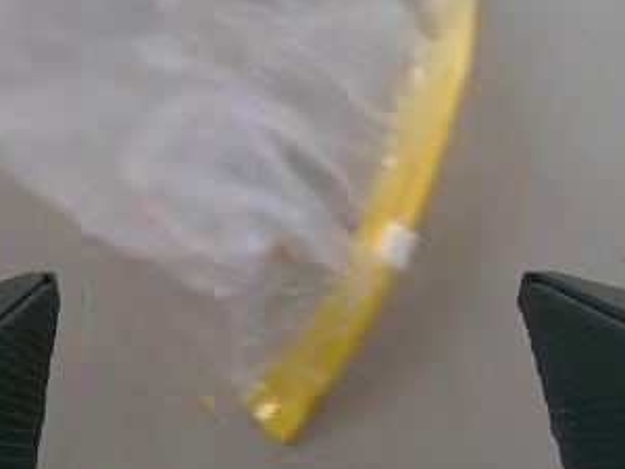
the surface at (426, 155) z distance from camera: 21.1 centimeters
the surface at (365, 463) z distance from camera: 15.1 centimeters
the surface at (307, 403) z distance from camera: 15.2 centimeters
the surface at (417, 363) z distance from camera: 17.5 centimeters
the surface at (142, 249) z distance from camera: 15.2 centimeters
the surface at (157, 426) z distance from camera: 13.1 centimeters
